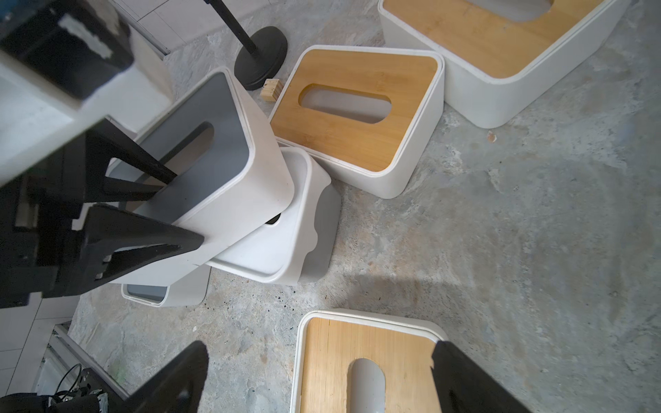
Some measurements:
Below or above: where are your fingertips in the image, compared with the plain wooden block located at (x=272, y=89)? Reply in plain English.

The fingertips appear below the plain wooden block located at (x=272, y=89) in the image.

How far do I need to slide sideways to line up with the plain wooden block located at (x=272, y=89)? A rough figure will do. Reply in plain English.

Lining my fingers up with the plain wooden block located at (x=272, y=89) takes a sideways move of 8 cm to the left.

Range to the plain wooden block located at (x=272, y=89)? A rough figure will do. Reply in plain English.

In this image, the depth of the plain wooden block located at (x=272, y=89) is roughly 38 cm.

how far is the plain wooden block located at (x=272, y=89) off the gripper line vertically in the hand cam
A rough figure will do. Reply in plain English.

In the end effector's frame, the plain wooden block located at (x=272, y=89)'s up/down displacement from the approach line is 10 cm up.

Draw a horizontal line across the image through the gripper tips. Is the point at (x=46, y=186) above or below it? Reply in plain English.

In the image, the point at (x=46, y=186) is above the gripper tips.

